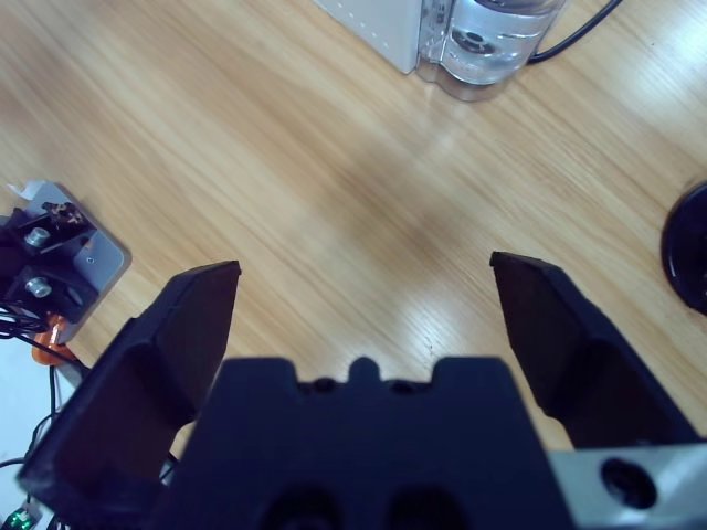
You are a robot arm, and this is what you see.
Prompt: what depth is point (554, 75) at
(in millimetres) Answer in a sentence.
Response: Relative to the camera, point (554, 75) sits at a depth of 257 mm.

Prompt: Could you estimate how far point (201, 84) is from the camera (millimetres)? Answer in a sentence.
Response: Seen from the camera, point (201, 84) lies at a depth of 283 mm.

Prompt: Tell me the distance between the camera and point (53, 392). (in millimetres) Answer in a sentence.
Response: From the lens, point (53, 392) is about 304 mm away.

Prompt: What's the z-distance of point (38, 356) from the camera (millimetres)? Answer in a sentence.
Response: The estimated depth of point (38, 356) from the camera is 275 mm.

Prompt: Tell me how far into the scene point (602, 49) sits, measured from the camera. (in millimetres) Answer in a sentence.
Response: Relative to the camera, point (602, 49) sits at a depth of 252 mm.

Prompt: Estimate the camera's range to point (288, 329). (in millimetres) Answer in a sentence.
Response: From where the picture was taken, point (288, 329) is about 281 mm away.

Prompt: Between point (201, 84) and point (602, 49), what's the distance (millimetres)? Answer in a sentence.
Response: The segment joining point (201, 84) and point (602, 49) has a length of 331 mm.

